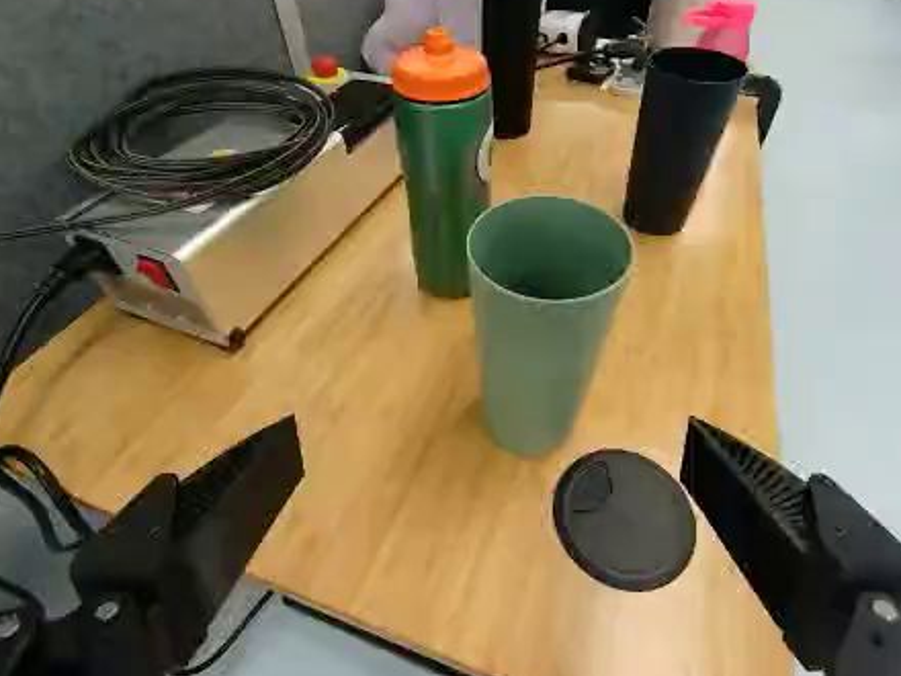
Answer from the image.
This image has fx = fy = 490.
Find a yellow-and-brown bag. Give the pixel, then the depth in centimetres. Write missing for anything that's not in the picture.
missing
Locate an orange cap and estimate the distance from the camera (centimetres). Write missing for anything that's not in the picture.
[439, 70], 32 cm
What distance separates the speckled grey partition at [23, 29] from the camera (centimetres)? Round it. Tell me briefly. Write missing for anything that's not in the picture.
Roughly 37 cm.
